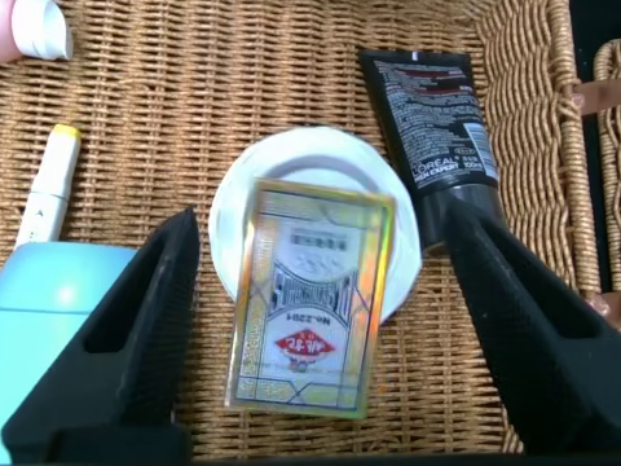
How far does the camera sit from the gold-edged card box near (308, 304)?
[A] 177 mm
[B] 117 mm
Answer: A
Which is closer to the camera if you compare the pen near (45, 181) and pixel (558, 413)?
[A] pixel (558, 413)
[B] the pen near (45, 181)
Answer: A
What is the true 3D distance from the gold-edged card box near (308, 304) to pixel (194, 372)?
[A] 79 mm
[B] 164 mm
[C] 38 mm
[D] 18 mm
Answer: A
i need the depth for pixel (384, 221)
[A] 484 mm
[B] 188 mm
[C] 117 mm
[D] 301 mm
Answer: B
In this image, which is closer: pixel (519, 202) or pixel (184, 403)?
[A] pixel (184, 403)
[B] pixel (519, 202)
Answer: A
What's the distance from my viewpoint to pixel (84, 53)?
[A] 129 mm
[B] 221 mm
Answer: B
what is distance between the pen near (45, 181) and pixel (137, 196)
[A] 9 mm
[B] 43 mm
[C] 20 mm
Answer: B
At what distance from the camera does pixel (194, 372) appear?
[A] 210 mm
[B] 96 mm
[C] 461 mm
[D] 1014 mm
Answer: A
